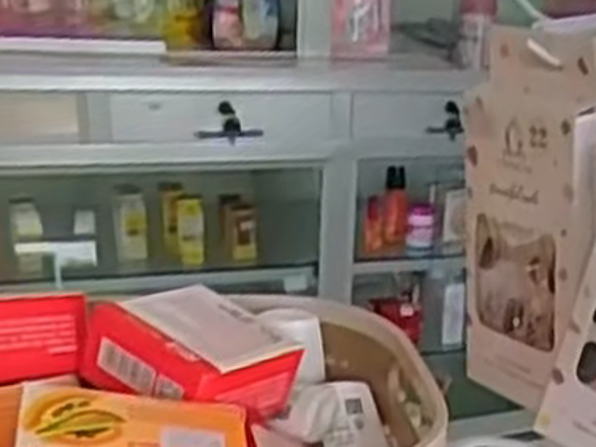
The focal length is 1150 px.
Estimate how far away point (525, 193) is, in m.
0.430
